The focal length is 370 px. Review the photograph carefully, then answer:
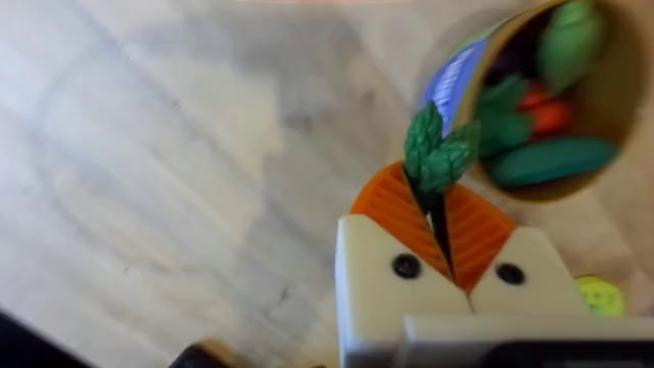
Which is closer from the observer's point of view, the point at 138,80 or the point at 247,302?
the point at 138,80

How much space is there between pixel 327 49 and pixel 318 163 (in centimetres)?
9.7

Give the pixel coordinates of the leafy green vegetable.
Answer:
(439,151)

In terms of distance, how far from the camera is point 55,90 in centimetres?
28.5

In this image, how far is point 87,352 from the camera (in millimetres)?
324

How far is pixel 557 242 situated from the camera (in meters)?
0.403

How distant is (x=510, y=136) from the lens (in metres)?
0.298

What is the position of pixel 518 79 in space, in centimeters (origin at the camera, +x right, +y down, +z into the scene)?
(15.5, -8.7, 29.7)

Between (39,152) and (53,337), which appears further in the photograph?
(53,337)

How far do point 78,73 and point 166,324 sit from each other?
221 millimetres

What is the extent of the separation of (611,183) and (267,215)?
0.368 metres

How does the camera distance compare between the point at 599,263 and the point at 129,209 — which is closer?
the point at 129,209

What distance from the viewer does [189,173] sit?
0.315 meters

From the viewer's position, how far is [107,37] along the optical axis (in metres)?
0.283

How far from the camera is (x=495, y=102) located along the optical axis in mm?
297

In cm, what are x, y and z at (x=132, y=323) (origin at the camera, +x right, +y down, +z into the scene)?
(-16.9, 12.0, 32.8)

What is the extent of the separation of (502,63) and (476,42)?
0.039 meters

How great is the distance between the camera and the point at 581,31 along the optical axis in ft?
0.886
